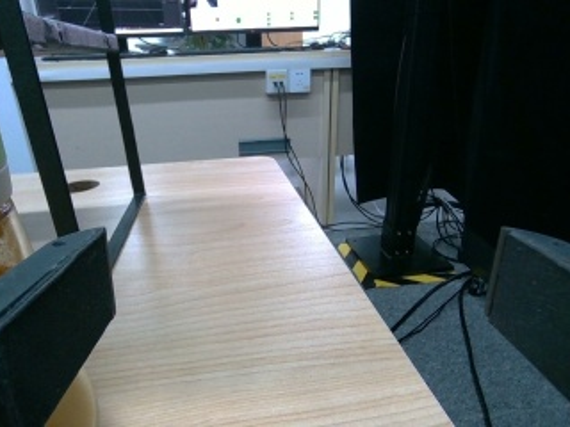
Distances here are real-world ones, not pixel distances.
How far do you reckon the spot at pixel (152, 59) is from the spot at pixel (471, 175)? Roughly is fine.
~1.1 metres
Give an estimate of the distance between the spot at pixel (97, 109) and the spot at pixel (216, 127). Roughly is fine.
~0.4 metres
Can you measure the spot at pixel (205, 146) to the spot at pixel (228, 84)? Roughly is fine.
~0.2 metres
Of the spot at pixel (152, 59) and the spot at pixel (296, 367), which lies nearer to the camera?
the spot at pixel (296, 367)
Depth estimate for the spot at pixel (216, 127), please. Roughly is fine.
~1.3 metres
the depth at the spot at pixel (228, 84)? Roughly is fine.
~1.3 metres
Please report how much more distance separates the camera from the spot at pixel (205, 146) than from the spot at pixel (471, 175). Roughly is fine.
~0.2 metres
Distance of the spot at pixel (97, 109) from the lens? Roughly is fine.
~1.3 metres
